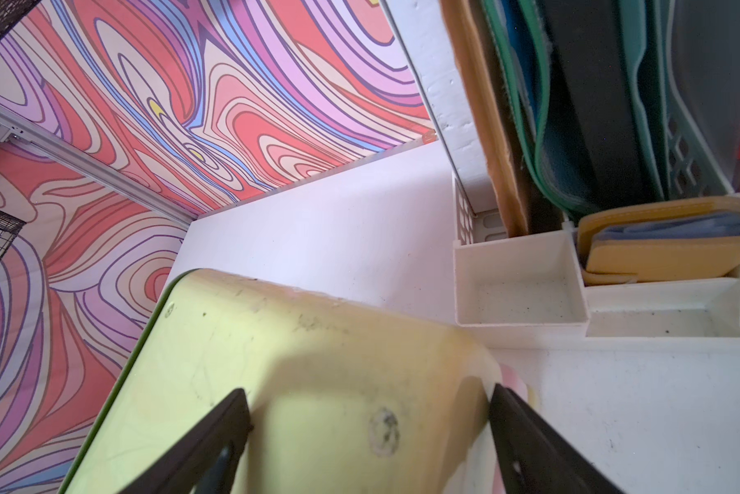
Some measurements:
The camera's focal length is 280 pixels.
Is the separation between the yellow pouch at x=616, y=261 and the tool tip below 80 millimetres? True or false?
false
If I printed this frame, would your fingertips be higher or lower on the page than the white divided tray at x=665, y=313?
lower
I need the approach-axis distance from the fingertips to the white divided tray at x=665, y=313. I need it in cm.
10.7
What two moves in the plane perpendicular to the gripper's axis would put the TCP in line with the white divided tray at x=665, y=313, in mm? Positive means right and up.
221, -48
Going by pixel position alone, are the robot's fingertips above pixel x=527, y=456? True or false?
true
